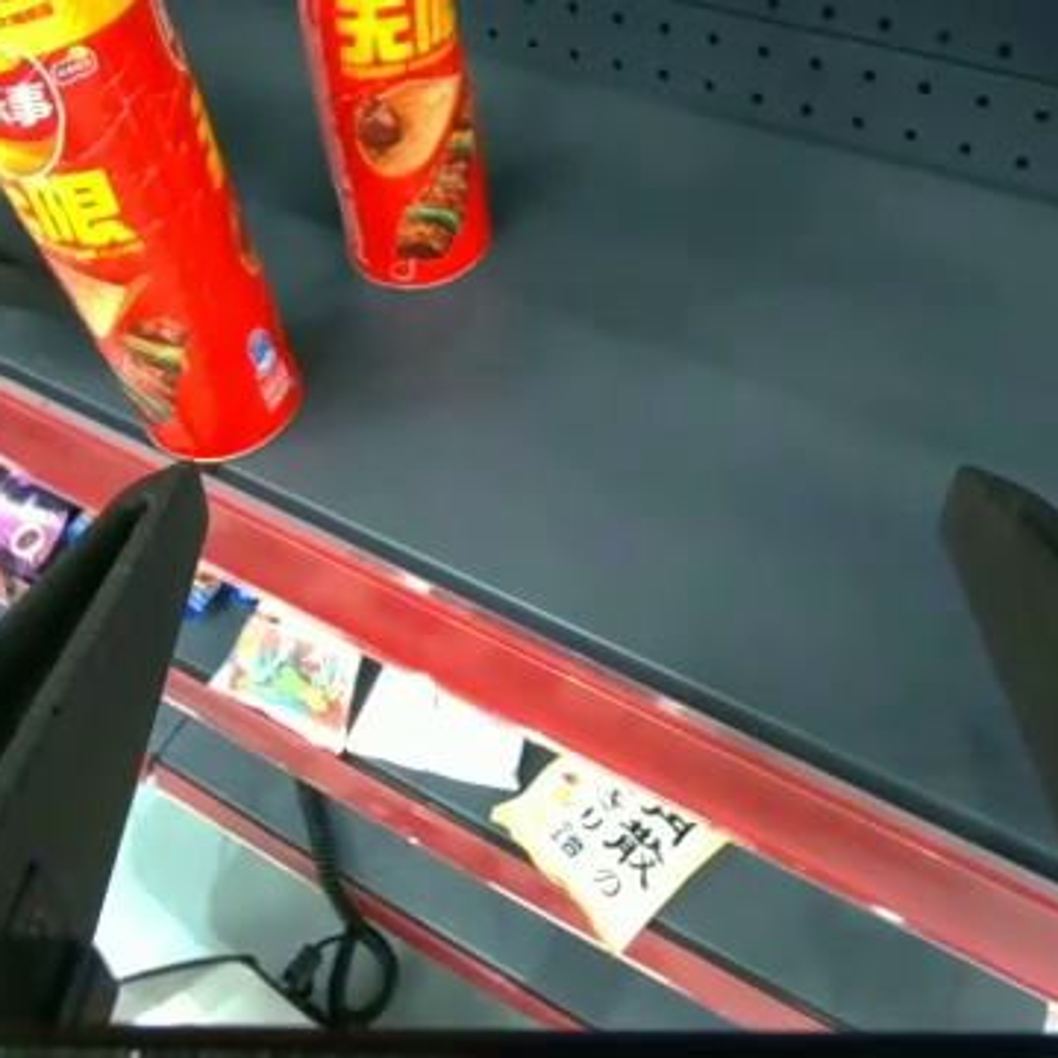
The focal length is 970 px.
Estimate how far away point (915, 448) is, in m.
0.361
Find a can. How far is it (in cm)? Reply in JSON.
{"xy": [66, 77], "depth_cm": 25.2}
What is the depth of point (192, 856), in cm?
121.4
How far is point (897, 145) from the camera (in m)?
0.445
